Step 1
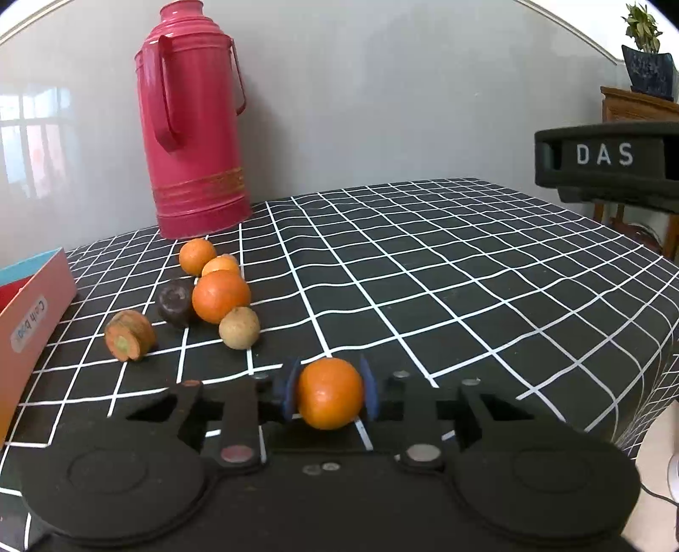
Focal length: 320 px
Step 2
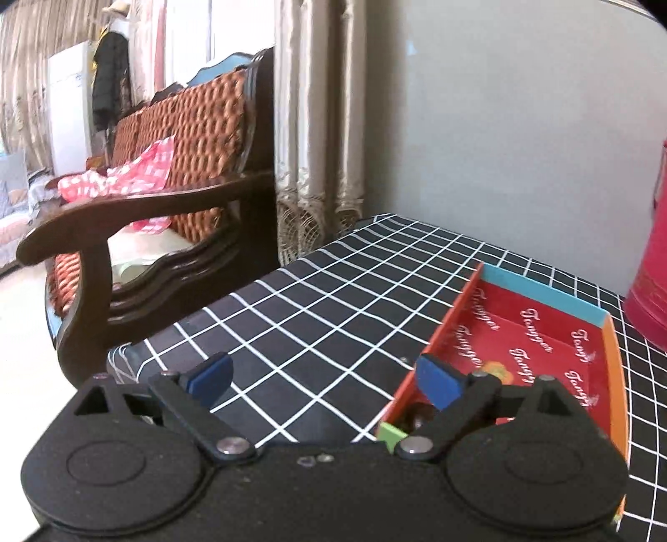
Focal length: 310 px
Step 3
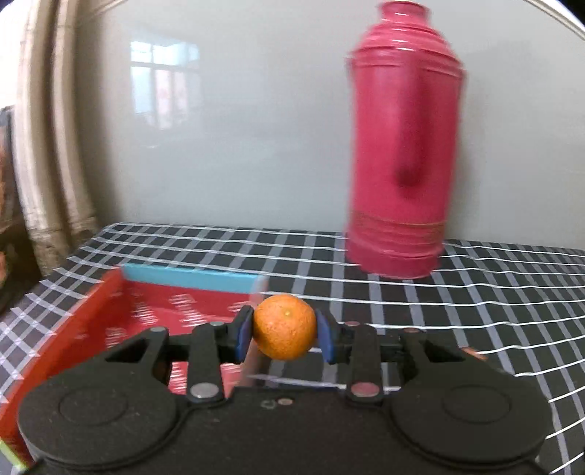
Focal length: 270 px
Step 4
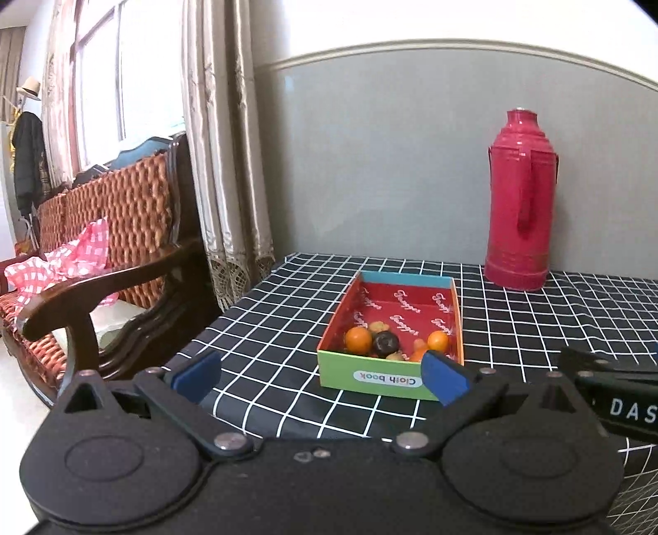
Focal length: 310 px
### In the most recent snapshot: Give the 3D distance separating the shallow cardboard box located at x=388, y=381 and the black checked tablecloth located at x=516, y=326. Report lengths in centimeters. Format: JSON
{"estimate_cm": 26.8}

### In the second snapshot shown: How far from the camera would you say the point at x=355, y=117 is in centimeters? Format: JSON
{"estimate_cm": 53.3}

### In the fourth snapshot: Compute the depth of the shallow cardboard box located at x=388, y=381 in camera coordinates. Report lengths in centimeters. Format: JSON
{"estimate_cm": 32.3}

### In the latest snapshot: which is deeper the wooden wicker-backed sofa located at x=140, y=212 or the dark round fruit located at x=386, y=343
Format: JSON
{"estimate": "wooden wicker-backed sofa"}

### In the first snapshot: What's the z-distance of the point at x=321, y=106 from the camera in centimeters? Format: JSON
{"estimate_cm": 49.9}

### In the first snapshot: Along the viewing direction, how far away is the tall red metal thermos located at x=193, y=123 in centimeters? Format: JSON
{"estimate_cm": 33.1}

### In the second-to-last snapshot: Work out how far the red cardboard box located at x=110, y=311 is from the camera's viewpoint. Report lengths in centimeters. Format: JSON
{"estimate_cm": 23.5}

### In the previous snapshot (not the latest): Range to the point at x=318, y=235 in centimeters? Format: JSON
{"estimate_cm": 44.6}

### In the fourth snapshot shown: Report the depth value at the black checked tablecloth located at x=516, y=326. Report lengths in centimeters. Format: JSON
{"estimate_cm": 43.3}

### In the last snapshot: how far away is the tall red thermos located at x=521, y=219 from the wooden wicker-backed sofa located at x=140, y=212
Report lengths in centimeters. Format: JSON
{"estimate_cm": 101.6}

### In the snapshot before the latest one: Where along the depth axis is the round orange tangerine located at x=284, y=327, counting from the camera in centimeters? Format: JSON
{"estimate_cm": 12.0}

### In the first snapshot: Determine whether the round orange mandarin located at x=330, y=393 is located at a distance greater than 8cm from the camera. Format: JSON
{"estimate": true}

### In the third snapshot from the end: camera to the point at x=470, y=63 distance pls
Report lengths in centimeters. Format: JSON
{"estimate_cm": 41.2}

